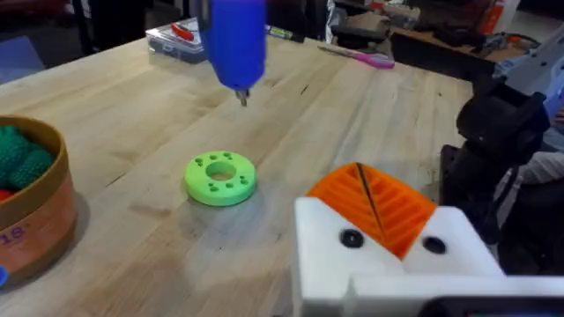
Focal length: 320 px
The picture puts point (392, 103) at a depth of 67.3 cm.
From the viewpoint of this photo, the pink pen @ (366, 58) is 84.8 cm away.
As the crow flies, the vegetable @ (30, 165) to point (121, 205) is 10.2 cm.
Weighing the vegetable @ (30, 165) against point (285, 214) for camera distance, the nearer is the vegetable @ (30, 165).
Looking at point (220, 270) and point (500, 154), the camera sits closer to point (220, 270).
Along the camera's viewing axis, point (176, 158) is 44.0 cm out.
